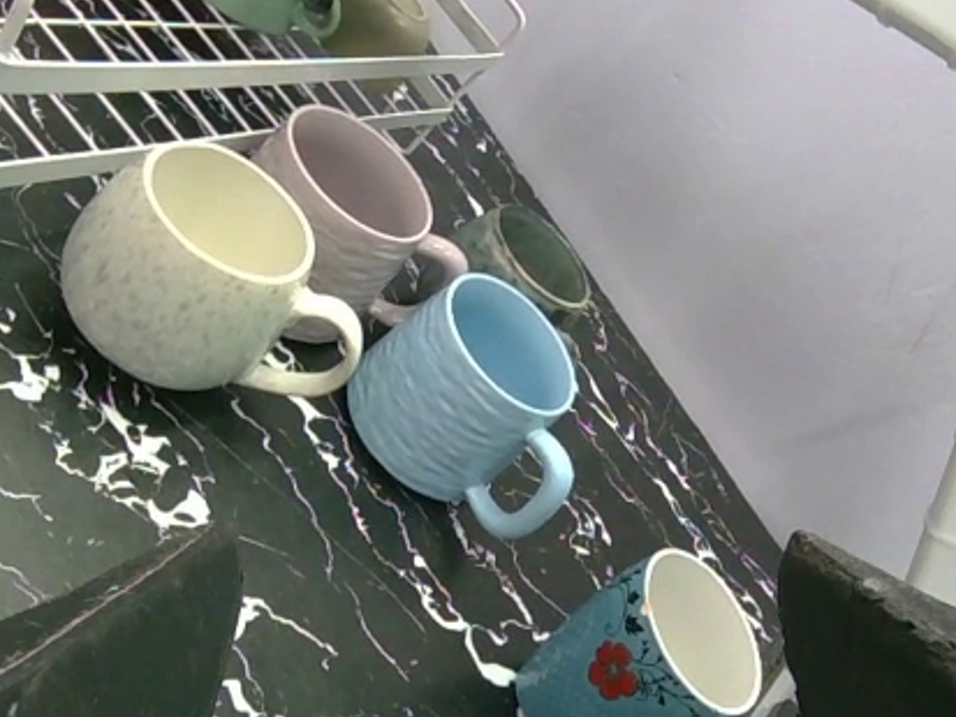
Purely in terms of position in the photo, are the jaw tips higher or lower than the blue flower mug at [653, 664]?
higher
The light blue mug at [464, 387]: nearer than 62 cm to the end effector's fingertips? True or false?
true
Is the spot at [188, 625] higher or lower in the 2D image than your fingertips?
lower
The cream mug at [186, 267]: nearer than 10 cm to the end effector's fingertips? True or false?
false
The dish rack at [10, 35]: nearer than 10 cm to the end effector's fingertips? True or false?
false
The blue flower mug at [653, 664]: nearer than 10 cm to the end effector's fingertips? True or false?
false
